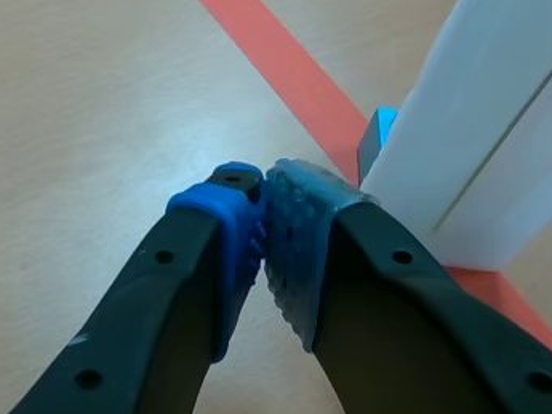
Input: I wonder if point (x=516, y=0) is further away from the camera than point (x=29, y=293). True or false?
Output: False
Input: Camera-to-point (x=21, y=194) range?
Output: Roughly 16.1 cm
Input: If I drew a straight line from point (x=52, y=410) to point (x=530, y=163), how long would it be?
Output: Roughly 11.0 cm
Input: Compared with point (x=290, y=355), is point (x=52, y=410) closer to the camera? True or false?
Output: True
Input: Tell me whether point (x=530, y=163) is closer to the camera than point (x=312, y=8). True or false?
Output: True
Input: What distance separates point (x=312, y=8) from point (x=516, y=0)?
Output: Roughly 12.2 cm
